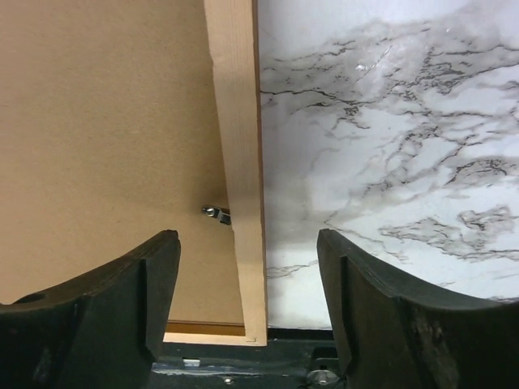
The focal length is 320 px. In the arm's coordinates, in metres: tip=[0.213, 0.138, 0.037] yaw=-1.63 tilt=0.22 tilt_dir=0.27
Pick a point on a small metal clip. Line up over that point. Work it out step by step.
Small metal clip: pixel (212, 211)
Where the gripper would land: (250, 223)
Error right in the picture ≈ -0.022 m
Error up in the picture ≈ -0.002 m
Picture right, in the arm's axes = (cos(yaw), sin(yaw)) = (cos(-1.63), sin(-1.63)) = (-0.059, -0.998)
Picture up, in the arm's axes = (-sin(yaw), cos(yaw)) = (0.998, -0.059)
Move = error right × picture right + error up × picture up = -0.022 × (-0.059, -0.998) + (-0.002) × (0.998, -0.059) = (-0.001, 0.022) m
Goal = tip + move = (0.213, 0.138) + (-0.001, 0.022) = (0.212, 0.160) m
Length of the move = √((-0.001)² + 0.022²) = 0.022 m
Lined up before the move (within 0.02 m)? 0.022 ≥ 0.02, so no
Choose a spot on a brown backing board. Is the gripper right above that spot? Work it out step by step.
Brown backing board: pixel (110, 151)
Where the gripper would land: (250, 223)
Error right in the picture ≈ -0.067 m
Error up in the picture ≈ 0.032 m
Picture right, in the arm's axes = (cos(yaw), sin(yaw)) = (cos(-1.63), sin(-1.63)) = (-0.059, -0.998)
Picture up, in the arm's axes = (-sin(yaw), cos(yaw)) = (0.998, -0.059)
Move = error right × picture right + error up × picture up = -0.067 × (-0.059, -0.998) + 0.032 × (0.998, -0.059) = (0.036, 0.065) m
Goal = tip + move = (0.213, 0.138) + (0.036, 0.065) = (0.249, 0.203) m
Length of the move = √(0.036² + 0.065²) = 0.074 m
Lined up (within 0.02 m)? 0.074 ≥ 0.02, so no
